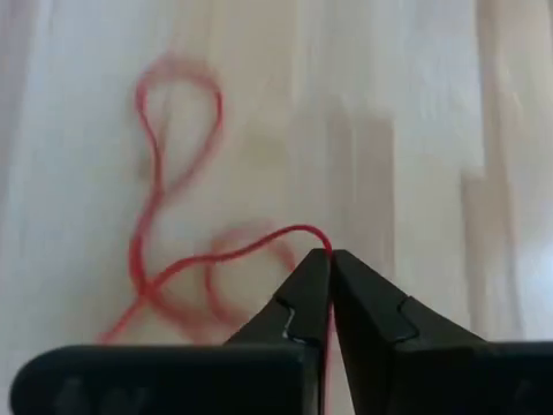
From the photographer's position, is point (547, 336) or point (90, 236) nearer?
point (90, 236)

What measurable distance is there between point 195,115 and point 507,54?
14.3 cm

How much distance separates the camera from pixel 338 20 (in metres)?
0.153

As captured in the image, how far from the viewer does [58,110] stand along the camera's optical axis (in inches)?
5.14

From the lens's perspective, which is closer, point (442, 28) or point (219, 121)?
point (219, 121)

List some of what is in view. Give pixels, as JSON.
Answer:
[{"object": "red rubber bands", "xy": [181, 265]}]

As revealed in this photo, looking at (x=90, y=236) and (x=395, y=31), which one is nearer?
(x=90, y=236)

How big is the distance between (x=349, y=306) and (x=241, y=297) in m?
0.055

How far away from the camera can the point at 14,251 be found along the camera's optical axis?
0.401 feet

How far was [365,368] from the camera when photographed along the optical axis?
0.247 feet

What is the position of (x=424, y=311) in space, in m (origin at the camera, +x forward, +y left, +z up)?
(0.069, -0.028, -0.020)

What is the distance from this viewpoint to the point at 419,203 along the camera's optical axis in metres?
0.146

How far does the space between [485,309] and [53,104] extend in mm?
176

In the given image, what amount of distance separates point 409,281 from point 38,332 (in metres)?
0.126

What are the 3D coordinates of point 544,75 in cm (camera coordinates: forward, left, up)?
(16.6, -12.6, 6.2)

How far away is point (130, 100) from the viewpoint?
0.442 ft

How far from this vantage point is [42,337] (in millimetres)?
120

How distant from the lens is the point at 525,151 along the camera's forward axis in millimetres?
158
